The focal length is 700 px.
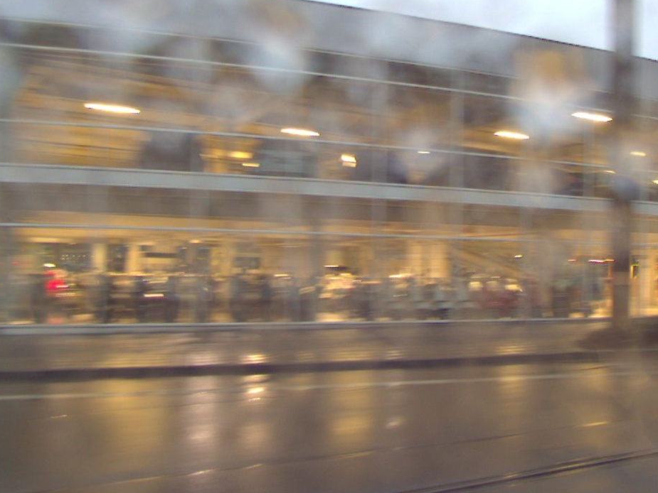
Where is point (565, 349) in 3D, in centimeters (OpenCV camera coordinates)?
(422, 178, 1225)

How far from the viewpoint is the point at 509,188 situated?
1754cm

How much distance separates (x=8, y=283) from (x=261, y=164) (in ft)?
20.0

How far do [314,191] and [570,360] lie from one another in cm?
680

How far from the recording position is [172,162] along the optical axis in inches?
592

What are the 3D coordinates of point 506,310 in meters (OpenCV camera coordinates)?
(4.65, 1.63, 18.12)

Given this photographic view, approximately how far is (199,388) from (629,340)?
8745 mm

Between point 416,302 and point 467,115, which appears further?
point 467,115

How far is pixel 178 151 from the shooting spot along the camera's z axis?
1541 cm

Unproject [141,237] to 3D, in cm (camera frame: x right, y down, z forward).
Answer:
(-388, -17, 1479)

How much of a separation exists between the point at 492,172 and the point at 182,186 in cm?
766

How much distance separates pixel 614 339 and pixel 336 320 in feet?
19.7

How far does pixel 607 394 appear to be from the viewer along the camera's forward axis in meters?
13.1

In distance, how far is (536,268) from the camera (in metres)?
19.2

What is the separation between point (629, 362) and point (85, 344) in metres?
10.7

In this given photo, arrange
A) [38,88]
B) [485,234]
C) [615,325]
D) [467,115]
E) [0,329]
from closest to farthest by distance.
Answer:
[615,325]
[0,329]
[485,234]
[38,88]
[467,115]

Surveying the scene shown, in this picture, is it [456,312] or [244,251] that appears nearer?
[244,251]

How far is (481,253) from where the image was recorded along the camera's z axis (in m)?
28.9

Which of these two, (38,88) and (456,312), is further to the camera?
(38,88)

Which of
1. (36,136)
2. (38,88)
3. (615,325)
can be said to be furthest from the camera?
(36,136)

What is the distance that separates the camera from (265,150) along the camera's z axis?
1710 centimetres

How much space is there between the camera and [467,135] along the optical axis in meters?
25.7

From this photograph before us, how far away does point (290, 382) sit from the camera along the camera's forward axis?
15.6m
